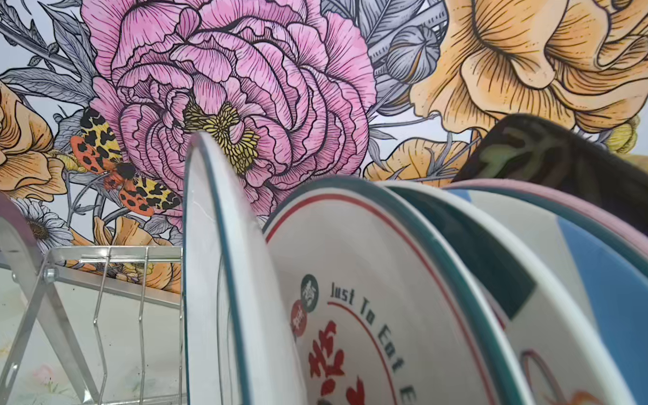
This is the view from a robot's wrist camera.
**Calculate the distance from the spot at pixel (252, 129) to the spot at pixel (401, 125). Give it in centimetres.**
17.0

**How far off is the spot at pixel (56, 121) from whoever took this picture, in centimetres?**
36.5

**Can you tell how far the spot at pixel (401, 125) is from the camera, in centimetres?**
38.3

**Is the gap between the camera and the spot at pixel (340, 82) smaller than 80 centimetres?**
yep

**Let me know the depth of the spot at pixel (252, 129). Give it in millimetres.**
379

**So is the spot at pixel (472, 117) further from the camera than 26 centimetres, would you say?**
yep

